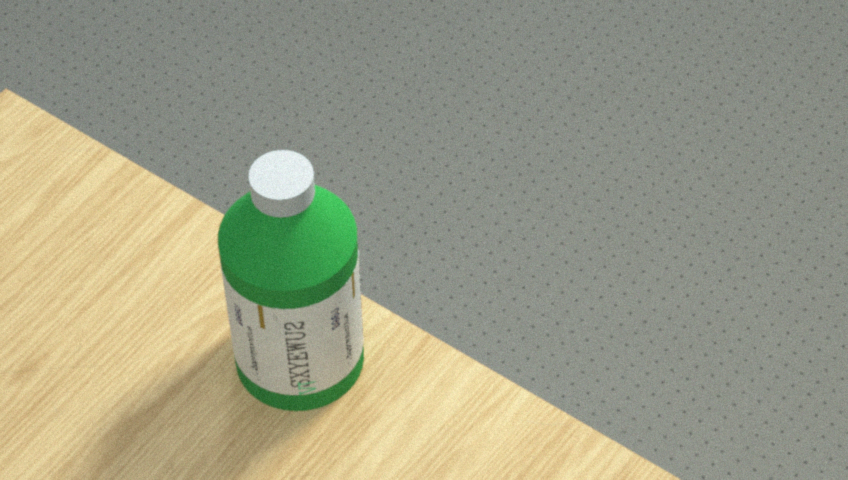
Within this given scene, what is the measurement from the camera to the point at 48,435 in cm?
99.7

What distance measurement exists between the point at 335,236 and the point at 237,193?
3.310 feet

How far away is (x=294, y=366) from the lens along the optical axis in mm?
973

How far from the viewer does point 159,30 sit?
207.0cm

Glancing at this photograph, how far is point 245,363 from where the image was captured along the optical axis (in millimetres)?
991

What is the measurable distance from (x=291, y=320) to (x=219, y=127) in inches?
41.76

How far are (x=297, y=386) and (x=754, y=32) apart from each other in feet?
3.885

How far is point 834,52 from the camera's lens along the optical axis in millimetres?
2040

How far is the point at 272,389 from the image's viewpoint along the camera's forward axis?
993mm

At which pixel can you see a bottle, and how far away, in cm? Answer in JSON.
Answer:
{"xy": [292, 287], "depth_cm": 92.4}

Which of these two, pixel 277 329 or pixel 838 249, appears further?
pixel 838 249

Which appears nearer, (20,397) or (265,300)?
(265,300)

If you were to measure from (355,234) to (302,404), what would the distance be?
10.7cm

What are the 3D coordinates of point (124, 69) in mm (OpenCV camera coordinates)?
(-310, -177, 2035)

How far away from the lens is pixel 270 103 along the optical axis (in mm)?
2003

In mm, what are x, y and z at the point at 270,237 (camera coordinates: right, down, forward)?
(-72, -1, 918)

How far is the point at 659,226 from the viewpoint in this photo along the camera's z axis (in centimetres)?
189.8

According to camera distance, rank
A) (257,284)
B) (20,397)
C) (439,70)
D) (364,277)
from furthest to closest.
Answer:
(439,70) > (364,277) > (20,397) > (257,284)
